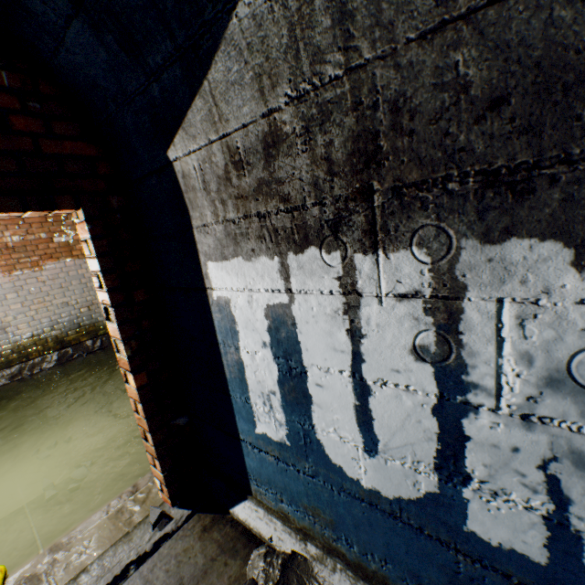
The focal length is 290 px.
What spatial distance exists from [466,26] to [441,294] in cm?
65

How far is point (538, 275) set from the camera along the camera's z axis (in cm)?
72

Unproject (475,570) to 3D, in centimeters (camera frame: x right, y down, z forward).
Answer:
(66, 100, 105)

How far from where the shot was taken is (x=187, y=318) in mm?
1851

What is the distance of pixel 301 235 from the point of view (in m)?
1.13

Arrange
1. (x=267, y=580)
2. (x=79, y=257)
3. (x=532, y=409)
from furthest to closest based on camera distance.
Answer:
(x=79, y=257)
(x=267, y=580)
(x=532, y=409)

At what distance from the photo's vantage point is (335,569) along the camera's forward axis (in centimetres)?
152

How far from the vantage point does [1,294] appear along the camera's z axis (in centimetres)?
486

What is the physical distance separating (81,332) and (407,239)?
264 inches

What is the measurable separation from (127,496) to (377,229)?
272 centimetres

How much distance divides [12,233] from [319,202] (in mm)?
6190

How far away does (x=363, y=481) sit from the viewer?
4.19 ft

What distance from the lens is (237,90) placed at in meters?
1.08

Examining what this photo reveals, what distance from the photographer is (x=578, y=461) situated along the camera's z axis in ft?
2.52

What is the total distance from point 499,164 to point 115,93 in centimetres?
171

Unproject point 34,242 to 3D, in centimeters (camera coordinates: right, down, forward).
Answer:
(-453, -87, 514)

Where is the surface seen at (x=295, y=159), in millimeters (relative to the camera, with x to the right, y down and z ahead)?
(11, -476, 1047)

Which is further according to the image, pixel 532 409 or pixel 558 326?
pixel 532 409

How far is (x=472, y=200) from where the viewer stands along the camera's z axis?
759mm

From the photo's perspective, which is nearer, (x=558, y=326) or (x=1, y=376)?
(x=558, y=326)

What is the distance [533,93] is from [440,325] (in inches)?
23.6

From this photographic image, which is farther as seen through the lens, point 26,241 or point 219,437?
point 26,241

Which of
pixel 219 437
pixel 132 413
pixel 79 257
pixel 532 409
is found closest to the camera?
pixel 532 409
